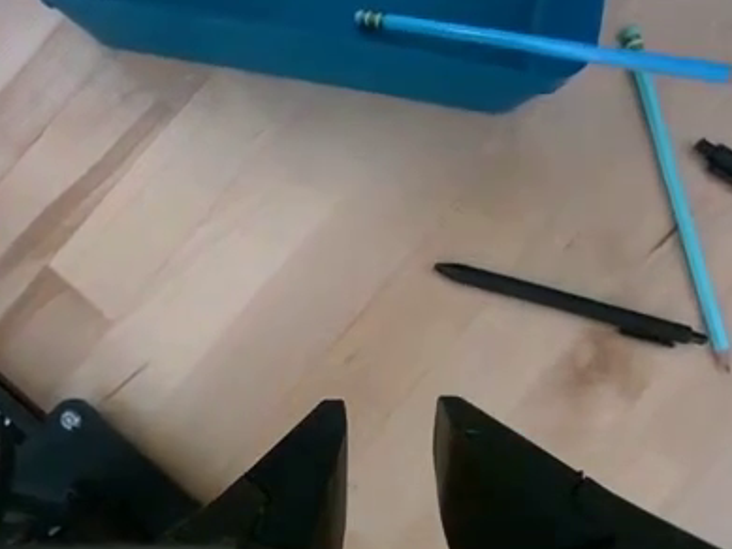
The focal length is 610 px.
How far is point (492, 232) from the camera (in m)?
0.322
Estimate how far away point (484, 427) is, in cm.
8.7
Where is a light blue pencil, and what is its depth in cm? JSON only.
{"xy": [629, 36], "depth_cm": 32.1}
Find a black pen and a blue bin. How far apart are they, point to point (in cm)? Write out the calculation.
Black pen: pixel (642, 328), depth: about 31.4 cm
Blue bin: pixel (286, 42), depth: about 26.8 cm
Offset in the image plane: about 22.2 cm
Depth offset = 31.4 - 26.8 = 4.6 cm
Distance = sqrt(offset in the image plane^2 + depth offset^2) = sqrt(22.2^2 + 4.6^2) = 22.7 cm
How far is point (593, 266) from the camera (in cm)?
32.2
